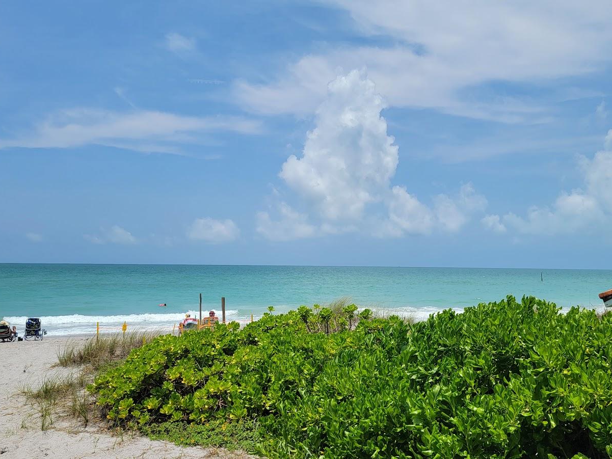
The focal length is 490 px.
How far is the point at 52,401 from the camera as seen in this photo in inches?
403

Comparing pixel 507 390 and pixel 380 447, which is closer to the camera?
pixel 507 390

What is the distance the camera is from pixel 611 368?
136 inches

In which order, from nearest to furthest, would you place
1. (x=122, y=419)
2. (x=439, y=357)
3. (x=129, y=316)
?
1. (x=439, y=357)
2. (x=122, y=419)
3. (x=129, y=316)

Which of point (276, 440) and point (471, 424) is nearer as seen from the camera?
point (471, 424)

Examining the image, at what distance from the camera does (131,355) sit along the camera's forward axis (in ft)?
31.0

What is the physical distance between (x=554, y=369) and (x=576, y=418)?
44 centimetres

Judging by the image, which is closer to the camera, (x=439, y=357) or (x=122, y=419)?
(x=439, y=357)

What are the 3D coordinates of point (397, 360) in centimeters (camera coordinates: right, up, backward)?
(92, -131, -483)

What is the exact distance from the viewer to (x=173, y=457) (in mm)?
6865

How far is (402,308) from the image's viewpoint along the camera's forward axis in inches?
1517

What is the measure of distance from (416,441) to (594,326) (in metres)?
1.97

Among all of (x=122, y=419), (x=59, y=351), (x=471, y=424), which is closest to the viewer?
(x=471, y=424)

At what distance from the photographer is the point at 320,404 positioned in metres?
5.01

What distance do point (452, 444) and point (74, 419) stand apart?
784 cm

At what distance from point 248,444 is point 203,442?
0.85 meters

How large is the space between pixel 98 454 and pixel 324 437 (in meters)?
3.79

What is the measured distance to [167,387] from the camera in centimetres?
841

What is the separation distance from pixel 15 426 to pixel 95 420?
5.09 ft

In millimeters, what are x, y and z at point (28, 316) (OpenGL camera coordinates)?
(-20638, -6544, -38431)

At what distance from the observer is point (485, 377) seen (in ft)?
13.9

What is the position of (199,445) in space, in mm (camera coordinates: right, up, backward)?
(-1524, -3127, -7223)

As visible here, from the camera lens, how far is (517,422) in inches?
129
